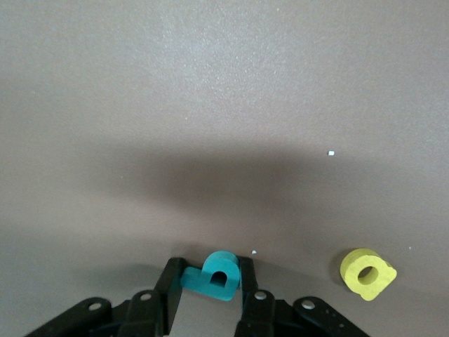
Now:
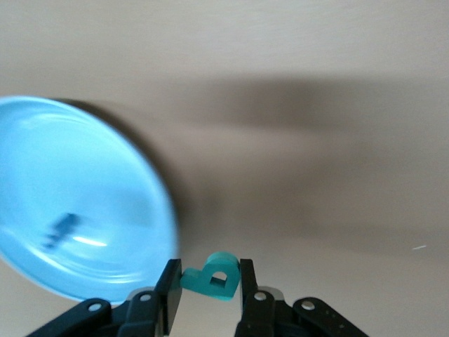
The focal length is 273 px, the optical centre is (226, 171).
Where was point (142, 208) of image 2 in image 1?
out of view
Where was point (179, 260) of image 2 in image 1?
on the gripper
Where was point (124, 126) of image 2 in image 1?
out of view
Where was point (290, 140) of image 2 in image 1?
[83, 70]
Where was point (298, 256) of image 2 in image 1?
[92, 257]
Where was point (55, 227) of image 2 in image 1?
out of view
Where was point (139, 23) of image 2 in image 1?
out of view
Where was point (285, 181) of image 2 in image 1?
[75, 133]
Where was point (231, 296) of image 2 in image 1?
moved
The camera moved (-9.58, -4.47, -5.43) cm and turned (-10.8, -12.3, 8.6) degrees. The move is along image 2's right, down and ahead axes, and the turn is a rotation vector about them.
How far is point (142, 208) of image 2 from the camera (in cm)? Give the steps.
Match in image 1: out of view, so can't triangulate
Depth by eye ≈ 22.3 cm
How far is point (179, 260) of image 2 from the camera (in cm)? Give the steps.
Match in image 1: it moves with the camera, so can't triangulate
Depth by eye ≈ 15.9 cm
